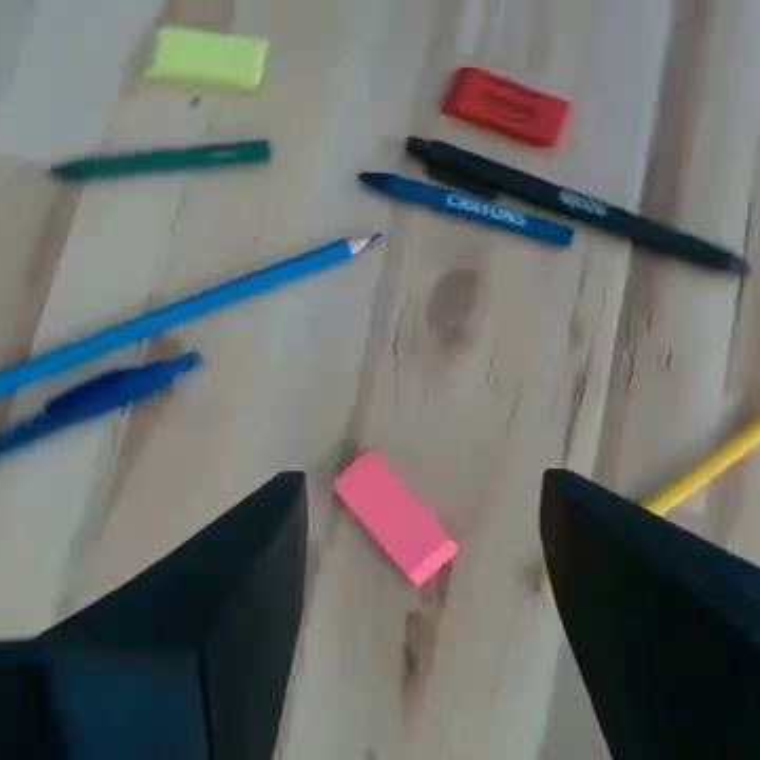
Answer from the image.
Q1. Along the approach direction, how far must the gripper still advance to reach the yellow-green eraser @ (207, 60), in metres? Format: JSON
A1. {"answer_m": 0.217}

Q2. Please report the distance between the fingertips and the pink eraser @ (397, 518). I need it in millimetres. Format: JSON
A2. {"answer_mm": 148}

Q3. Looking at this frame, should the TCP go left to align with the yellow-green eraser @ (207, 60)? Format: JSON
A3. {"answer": true}

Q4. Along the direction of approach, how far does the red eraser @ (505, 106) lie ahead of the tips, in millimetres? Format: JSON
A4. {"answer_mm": 212}

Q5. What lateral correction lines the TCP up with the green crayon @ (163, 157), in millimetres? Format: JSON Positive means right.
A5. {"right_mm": -93}

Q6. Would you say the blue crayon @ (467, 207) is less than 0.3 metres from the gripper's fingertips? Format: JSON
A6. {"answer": true}

